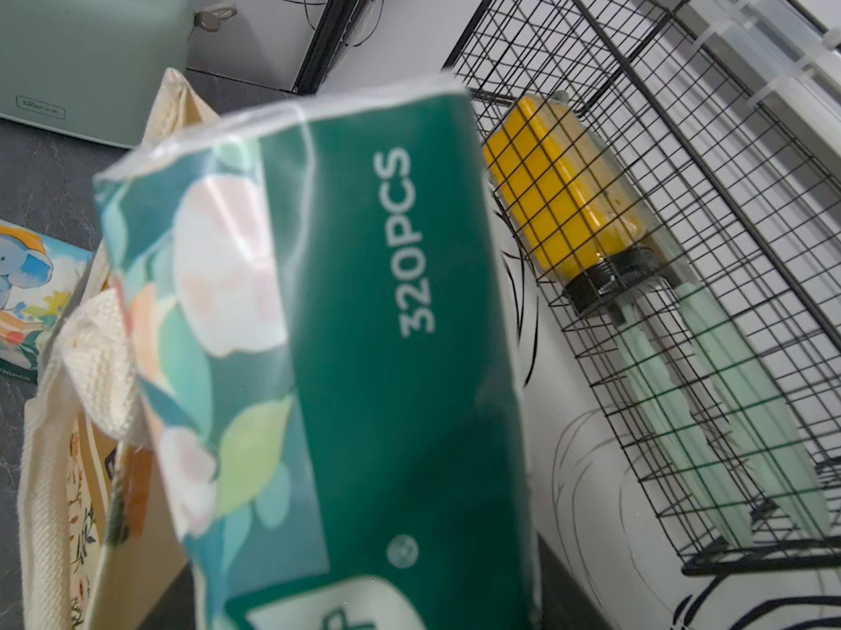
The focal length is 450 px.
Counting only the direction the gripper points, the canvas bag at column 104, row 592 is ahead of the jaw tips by 0.6 cm.
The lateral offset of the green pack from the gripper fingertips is 1.0 cm left.
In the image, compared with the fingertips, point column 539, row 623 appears lower.
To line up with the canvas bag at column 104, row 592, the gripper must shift left.
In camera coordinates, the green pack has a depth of 5.7 cm.
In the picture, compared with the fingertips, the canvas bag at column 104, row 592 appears lower.
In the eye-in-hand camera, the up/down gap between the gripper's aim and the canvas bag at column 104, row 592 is 3.4 cm down.
